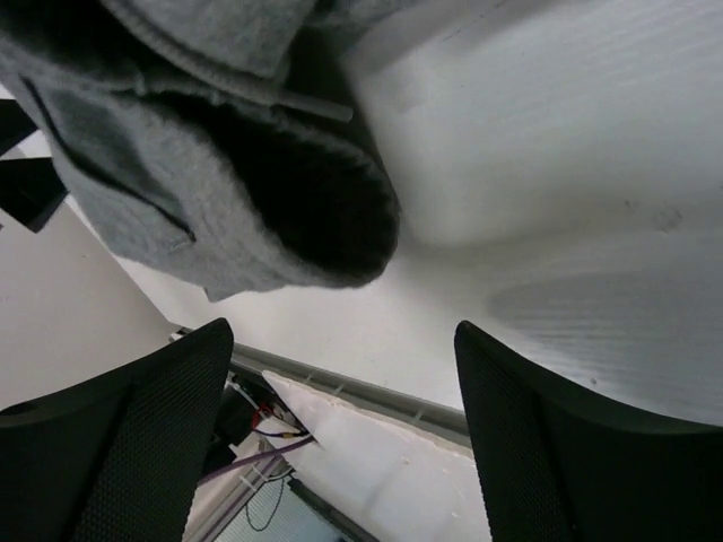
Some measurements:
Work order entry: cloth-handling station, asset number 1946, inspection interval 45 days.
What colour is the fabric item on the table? The fabric item is grey.
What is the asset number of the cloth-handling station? Asset number 1946.
What is the Euclidean distance from the gripper fingertips to the spot located at (x=226, y=169)? Roughly is fine. Reply in plain English. Something like 6 cm.
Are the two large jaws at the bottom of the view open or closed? They are open, with a wide gap between them.
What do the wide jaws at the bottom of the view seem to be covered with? They seem to be covered with a dark, textured, rubbery material.
